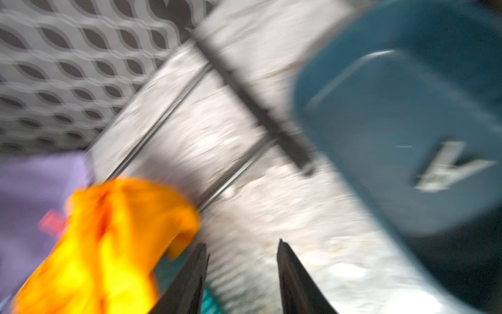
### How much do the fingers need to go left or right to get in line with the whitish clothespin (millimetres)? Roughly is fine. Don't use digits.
Right two hundred seven millimetres

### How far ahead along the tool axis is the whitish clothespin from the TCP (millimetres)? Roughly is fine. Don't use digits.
Ninety-four millimetres

